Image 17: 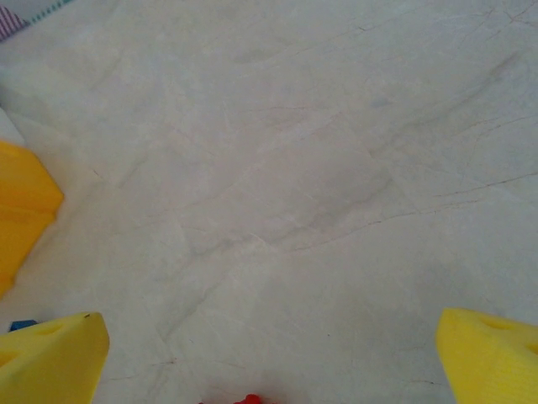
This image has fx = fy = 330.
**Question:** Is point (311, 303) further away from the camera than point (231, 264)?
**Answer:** No.

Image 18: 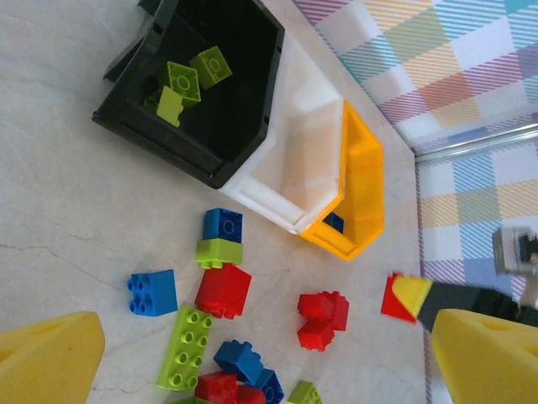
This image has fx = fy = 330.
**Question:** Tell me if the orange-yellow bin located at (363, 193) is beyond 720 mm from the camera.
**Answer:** No.

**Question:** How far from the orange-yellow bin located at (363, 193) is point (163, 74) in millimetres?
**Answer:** That's roughly 317 mm.

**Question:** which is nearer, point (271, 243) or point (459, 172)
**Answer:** I'd say point (271, 243).

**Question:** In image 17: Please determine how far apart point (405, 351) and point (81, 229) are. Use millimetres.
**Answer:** It comes to 299 mm.

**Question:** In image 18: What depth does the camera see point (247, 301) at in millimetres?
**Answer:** The depth is 346 mm.

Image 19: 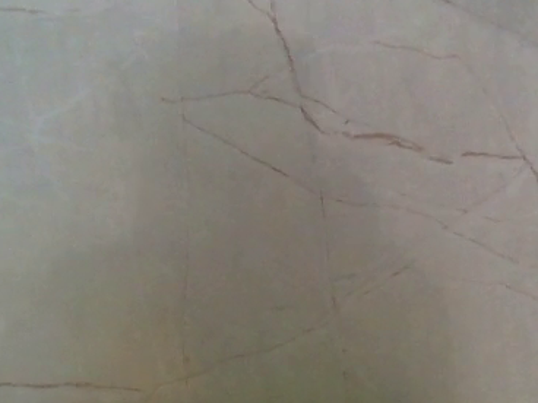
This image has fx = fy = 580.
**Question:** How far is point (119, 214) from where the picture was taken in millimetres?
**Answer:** The camera is 85 mm from point (119, 214).

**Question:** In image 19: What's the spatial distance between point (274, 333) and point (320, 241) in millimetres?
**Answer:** Around 16 mm.

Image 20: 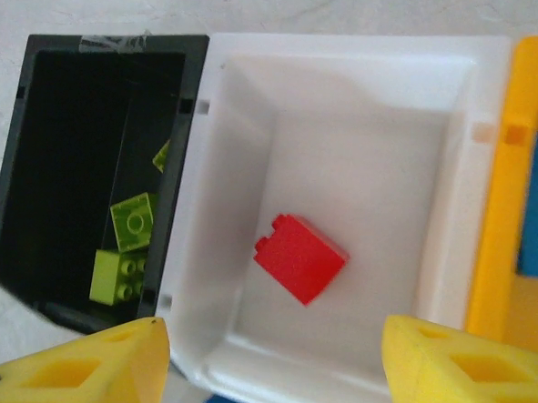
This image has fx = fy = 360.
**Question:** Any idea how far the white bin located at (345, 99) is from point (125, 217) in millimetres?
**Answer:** I'd say 159 mm.

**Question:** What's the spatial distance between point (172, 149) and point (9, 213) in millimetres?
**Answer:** It comes to 115 mm.

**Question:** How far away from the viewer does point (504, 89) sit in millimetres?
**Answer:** Somewhere near 122 mm.

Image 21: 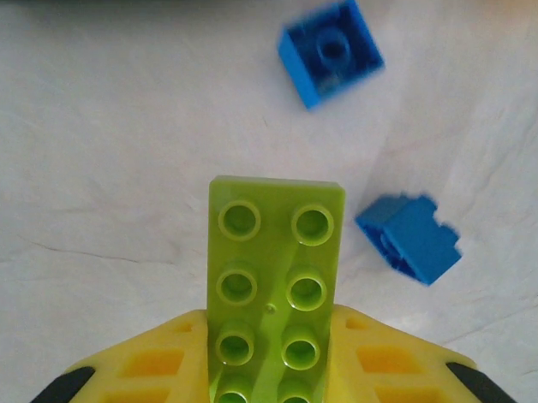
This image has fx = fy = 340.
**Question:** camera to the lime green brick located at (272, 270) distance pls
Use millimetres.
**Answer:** The camera is 78 mm from the lime green brick located at (272, 270).

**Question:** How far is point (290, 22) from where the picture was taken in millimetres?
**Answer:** It's roughly 153 mm from the lens.

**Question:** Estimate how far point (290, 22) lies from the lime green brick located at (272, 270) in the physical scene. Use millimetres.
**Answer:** It comes to 123 mm.

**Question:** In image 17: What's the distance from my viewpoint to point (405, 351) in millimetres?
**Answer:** It's about 179 mm away.

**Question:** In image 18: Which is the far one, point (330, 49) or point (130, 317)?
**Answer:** Point (330, 49) sits farther back.

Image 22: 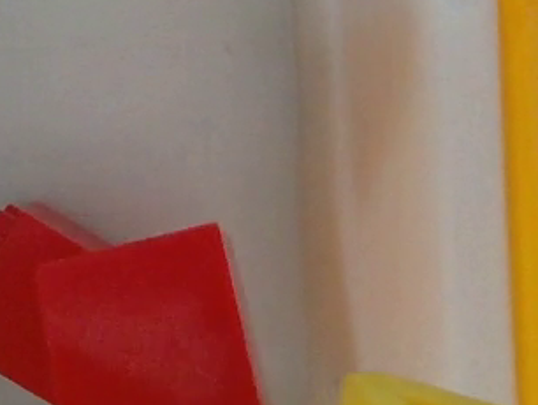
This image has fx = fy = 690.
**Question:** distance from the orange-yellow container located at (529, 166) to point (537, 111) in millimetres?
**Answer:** About 8 mm, straight-line.

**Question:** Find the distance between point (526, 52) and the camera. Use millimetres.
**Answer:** It's roughly 110 mm from the lens.

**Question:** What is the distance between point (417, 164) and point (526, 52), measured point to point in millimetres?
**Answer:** 24 mm or so.

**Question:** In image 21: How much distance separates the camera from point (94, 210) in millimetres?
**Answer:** Point (94, 210) sits about 146 mm away.

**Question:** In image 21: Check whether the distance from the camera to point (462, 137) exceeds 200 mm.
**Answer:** No.

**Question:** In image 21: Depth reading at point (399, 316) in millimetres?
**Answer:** 165 mm, roughly.

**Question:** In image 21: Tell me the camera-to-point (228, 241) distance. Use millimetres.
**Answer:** 77 mm from the camera.

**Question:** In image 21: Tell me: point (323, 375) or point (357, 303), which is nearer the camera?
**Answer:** The closer one is point (323, 375).

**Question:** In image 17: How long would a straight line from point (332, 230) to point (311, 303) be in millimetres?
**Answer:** That's roughly 48 mm.

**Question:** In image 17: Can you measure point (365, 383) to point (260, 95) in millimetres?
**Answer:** ~210 mm

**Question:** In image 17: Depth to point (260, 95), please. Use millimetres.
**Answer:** It's about 260 mm away.

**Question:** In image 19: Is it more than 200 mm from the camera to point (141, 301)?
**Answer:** No.

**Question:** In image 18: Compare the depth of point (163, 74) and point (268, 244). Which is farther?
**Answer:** The farther one is point (268, 244).

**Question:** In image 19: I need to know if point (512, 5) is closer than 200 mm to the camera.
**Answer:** Yes.

